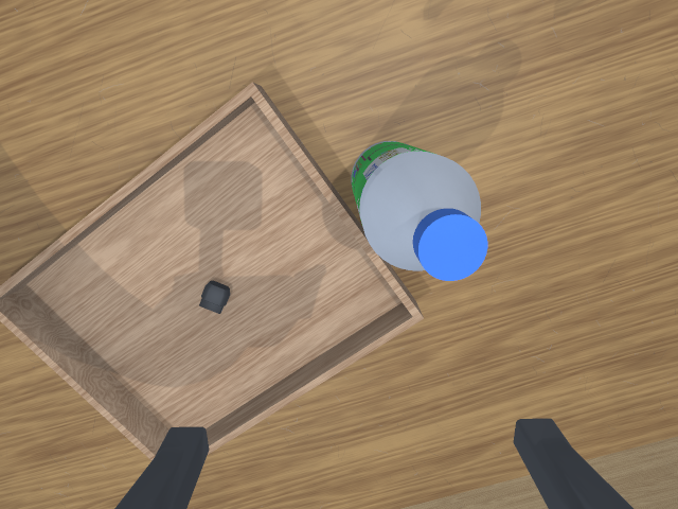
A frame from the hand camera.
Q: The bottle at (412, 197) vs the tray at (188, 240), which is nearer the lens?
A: The bottle is closest.
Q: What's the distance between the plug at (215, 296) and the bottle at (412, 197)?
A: Estimated: 26.2cm.
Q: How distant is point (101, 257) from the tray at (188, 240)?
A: 8.8cm or so.
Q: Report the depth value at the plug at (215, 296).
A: It's roughly 40.6cm from the lens.
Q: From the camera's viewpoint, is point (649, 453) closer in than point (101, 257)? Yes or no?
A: no
